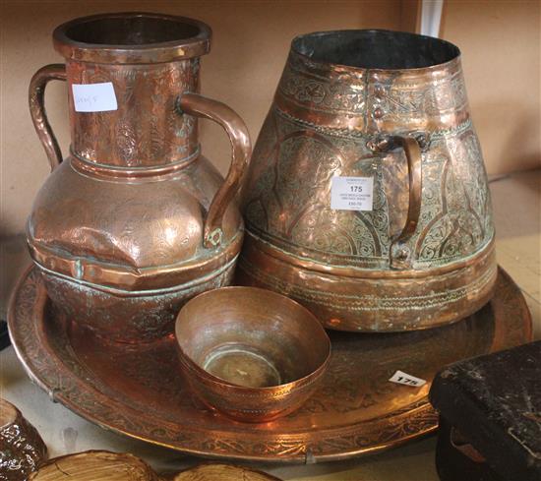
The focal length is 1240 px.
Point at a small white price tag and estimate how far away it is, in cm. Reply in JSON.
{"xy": [93, 97], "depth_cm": 126.3}
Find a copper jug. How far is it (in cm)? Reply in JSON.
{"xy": [134, 178], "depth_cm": 129.5}
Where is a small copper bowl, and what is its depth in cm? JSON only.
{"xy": [250, 352], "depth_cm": 135.8}
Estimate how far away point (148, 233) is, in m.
1.277
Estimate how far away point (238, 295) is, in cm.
136.8
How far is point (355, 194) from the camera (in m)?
1.332
